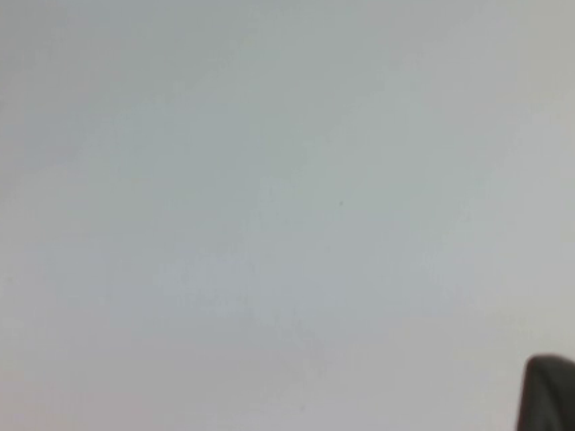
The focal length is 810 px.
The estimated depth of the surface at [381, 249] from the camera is 35.2 cm.
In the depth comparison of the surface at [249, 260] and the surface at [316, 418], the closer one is the surface at [316, 418].
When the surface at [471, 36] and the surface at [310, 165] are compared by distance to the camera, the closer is the surface at [310, 165].
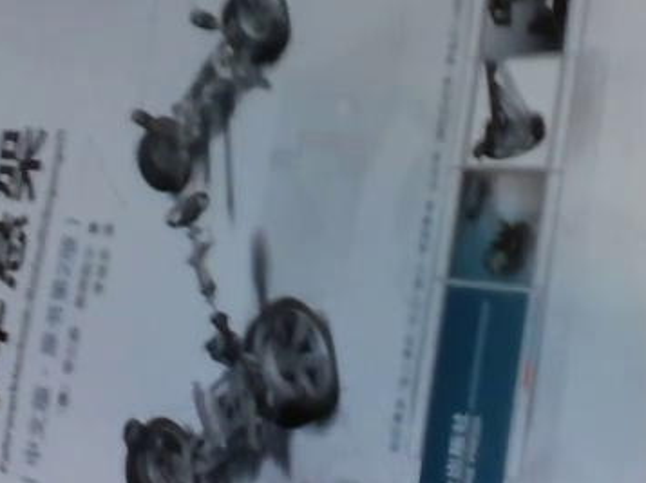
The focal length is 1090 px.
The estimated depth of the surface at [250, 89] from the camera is 28.6 cm.
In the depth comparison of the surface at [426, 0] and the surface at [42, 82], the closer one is the surface at [426, 0].
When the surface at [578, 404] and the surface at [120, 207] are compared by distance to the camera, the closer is the surface at [578, 404].
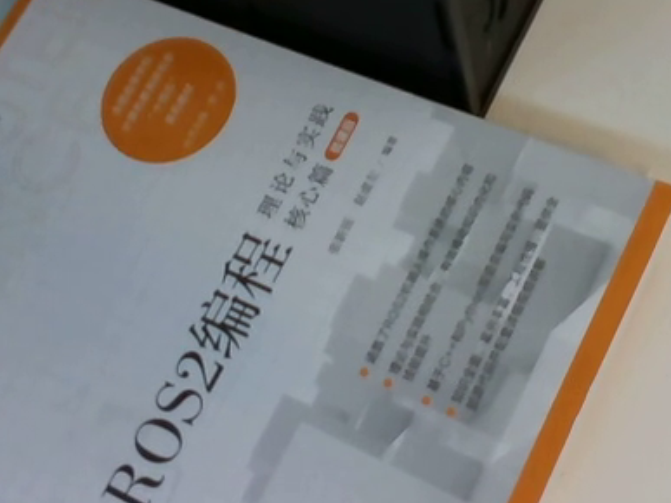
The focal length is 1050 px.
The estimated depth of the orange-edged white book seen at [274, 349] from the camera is 34.4 cm.
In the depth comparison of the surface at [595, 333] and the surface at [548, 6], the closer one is the surface at [595, 333].
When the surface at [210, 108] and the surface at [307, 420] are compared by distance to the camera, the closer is the surface at [307, 420].
